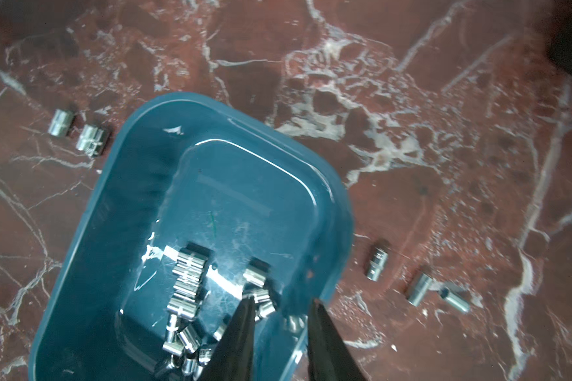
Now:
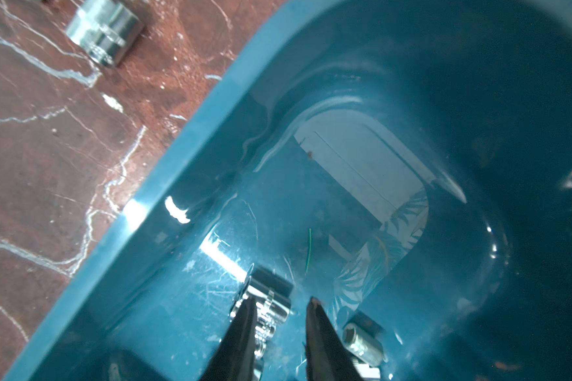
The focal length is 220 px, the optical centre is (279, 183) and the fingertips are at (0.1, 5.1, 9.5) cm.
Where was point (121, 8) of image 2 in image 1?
[97, 129]
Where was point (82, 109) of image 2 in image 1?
[87, 180]
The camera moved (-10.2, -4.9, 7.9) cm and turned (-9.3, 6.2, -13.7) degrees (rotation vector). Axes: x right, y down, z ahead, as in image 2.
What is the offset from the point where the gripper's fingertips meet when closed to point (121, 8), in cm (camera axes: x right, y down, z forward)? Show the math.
Same point in image 1: (97, 129)
Lens distortion: small
Corrected for the turn = (97, 129) rotated by (9.3, -6.2, 13.7) degrees = (63, 27)
Parallax in x = 63 - 121 = -58 px
Pixels from centre = 63 - 279 = -216 px
Depth = (focal length * move right - pixels from centre * move ahead) / parallax = (220 * (-10.2) - (-216) * 7.9) / (-58) = (-2244 - (-1706.4)) / (-58) = -537.6 / (-58) = 9.3 cm
Right of the camera ~ -6.7 cm
Down from the camera ~ -6.9 cm
From the fingertips = (right, down, depth) - fingertips = (-6.7, -6.9, 9.3) - (0.1, 5.1, 9.5) = (-6.8, -12.0, -0.2) cm
Between the fingers? no
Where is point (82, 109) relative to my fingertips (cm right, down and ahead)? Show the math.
Same point in image 1: (87, 180)
Lens distortion: small, but non-square pixels can throw off triangulation
Estimated depth ~ 11.2 cm
Right of the camera ~ -10.1 cm
Down from the camera ~ -3.5 cm
From the fingertips = (right, down, depth) - fingertips = (-10.1, -3.5, 11.2) - (0.1, 5.1, 9.5) = (-10.2, -8.6, 1.7) cm
Between the fingers? no
